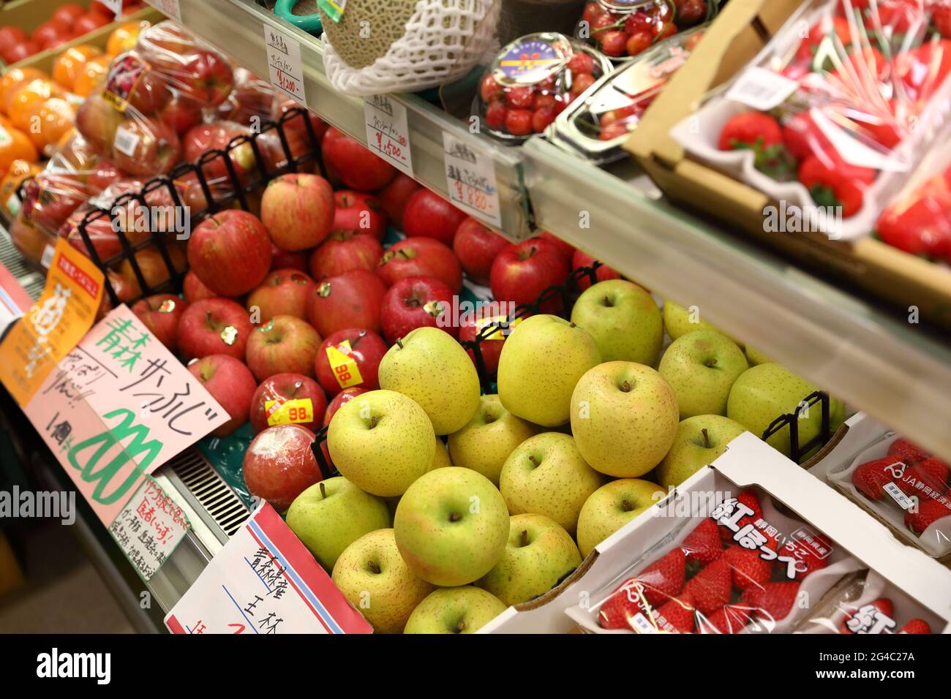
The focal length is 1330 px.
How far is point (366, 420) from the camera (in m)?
1.074
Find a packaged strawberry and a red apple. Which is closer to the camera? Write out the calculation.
Packaged strawberry: at (870, 609), depth: about 88.6 cm
Red apple: at (230, 252), depth: about 137.8 cm
Comparison: 88.6 < 137.8
Answer: packaged strawberry
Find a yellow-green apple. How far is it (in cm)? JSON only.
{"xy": [450, 526], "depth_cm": 97.8}
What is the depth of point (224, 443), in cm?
130.3
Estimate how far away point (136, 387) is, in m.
1.283
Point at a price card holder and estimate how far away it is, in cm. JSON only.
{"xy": [263, 588], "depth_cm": 104.1}
